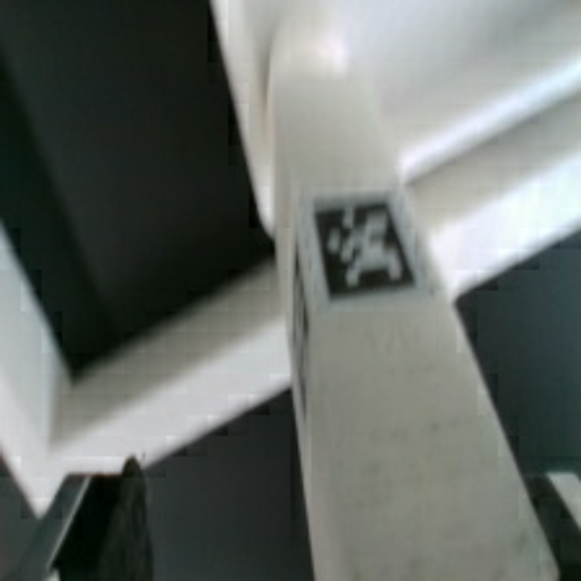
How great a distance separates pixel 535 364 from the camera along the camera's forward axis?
0.230 meters

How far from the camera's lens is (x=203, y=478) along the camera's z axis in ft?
0.826

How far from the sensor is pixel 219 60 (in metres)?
0.179

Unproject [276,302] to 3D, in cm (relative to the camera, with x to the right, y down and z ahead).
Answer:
(-0.9, 0.4, 19.4)

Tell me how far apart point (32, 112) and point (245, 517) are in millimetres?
172

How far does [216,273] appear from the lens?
0.211m

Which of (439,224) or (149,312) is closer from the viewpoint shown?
(439,224)

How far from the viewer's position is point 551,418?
0.241 meters

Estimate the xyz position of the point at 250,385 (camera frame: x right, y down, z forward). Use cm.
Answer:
(-2.1, 2.7, 19.6)

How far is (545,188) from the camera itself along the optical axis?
0.167m

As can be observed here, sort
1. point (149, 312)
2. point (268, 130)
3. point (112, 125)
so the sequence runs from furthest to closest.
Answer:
point (149, 312)
point (112, 125)
point (268, 130)

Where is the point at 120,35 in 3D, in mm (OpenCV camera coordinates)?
(-74, -60, 175)

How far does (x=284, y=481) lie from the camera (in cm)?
25.3

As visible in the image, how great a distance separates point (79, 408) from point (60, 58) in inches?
3.95

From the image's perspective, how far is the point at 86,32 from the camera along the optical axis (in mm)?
174

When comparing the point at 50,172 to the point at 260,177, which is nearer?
the point at 260,177

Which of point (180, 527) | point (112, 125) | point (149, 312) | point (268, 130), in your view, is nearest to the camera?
point (268, 130)

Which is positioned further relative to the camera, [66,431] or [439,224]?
[66,431]

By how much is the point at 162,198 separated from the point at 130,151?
0.059 ft

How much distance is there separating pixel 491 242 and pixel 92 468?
0.655 feet

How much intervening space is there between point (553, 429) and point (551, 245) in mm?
74

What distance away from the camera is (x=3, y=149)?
189 millimetres
